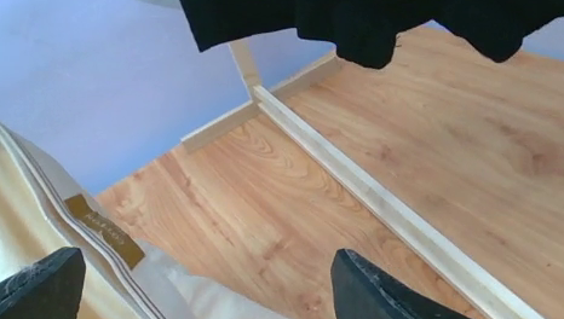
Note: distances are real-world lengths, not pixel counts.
pixel (1,175) to pixel (191,164) straight line: 48.0 cm
distance camera to pixel (483,174): 55.8 cm
dist pixel (182,193) to pixel (114,207): 11.0 cm
pixel (191,164) depth (from camera): 75.6 cm
viewer distance to pixel (182,193): 70.6 cm
